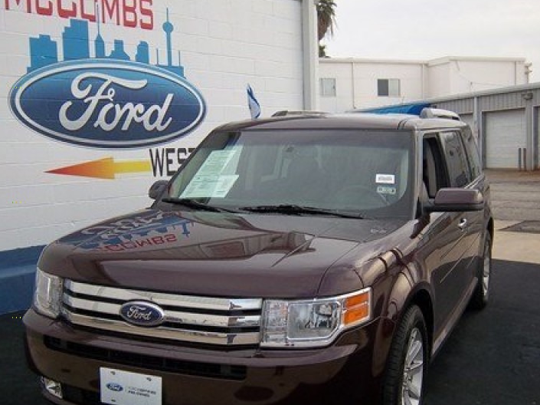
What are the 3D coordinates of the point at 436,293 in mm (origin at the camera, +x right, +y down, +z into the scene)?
(971, 529, 3686)

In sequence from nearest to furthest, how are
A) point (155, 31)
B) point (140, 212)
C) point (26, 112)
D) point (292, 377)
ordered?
1. point (292, 377)
2. point (140, 212)
3. point (26, 112)
4. point (155, 31)

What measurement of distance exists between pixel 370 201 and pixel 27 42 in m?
4.15

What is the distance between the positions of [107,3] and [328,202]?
4.40 metres

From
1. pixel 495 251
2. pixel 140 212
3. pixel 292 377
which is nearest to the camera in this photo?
pixel 292 377

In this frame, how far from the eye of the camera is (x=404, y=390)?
3109mm

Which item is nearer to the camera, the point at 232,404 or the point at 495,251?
the point at 232,404

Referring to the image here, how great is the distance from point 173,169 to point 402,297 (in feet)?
16.6

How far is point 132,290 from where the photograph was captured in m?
2.72

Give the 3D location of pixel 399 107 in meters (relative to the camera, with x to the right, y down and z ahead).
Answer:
(2.37, -1.74, 11.75)

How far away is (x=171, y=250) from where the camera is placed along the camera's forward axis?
2.90m

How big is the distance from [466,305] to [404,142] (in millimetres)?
1922

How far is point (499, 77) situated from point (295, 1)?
122 feet

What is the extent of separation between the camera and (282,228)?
3.23 meters

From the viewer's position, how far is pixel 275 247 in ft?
9.57

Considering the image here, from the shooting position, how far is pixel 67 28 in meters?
6.49

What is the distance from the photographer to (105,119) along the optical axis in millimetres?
6835

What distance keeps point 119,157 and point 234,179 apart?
11.0ft

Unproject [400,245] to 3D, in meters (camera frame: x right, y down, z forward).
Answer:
(0.65, 0.21, 3.15)

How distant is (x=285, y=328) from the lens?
2.57 m

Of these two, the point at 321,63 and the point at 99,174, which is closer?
the point at 99,174

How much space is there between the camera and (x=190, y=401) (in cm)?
256

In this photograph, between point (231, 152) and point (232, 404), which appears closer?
point (232, 404)
